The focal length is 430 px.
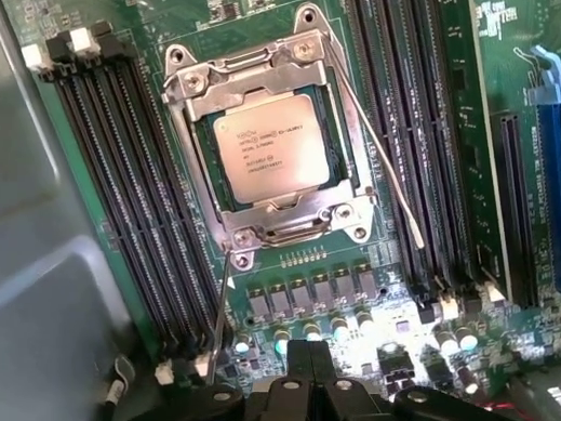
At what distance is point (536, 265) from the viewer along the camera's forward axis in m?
0.199

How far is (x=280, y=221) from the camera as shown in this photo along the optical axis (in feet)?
0.618

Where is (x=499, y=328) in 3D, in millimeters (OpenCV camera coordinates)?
(109, 58, 209)

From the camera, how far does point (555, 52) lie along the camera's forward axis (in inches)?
6.86

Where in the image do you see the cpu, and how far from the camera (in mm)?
(270,149), 180 mm

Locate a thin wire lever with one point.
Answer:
(400, 196)

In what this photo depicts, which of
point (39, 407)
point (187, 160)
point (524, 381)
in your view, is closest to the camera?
point (39, 407)

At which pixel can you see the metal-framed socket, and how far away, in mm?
(181, 84), 177 mm

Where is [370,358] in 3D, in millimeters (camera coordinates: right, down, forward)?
(46, 76, 216)

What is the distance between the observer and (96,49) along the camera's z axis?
0.537ft

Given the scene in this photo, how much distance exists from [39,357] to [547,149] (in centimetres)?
21.7

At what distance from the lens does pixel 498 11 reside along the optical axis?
17.1 cm

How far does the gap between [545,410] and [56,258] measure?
228 millimetres

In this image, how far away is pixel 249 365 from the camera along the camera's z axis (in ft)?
0.715

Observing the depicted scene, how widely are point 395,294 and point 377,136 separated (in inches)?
3.02

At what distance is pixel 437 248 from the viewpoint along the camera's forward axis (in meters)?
0.193

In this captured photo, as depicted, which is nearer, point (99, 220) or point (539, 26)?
point (539, 26)

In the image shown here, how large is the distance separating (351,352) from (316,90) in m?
0.129

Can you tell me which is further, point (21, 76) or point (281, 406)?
point (21, 76)

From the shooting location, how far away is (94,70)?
0.574ft
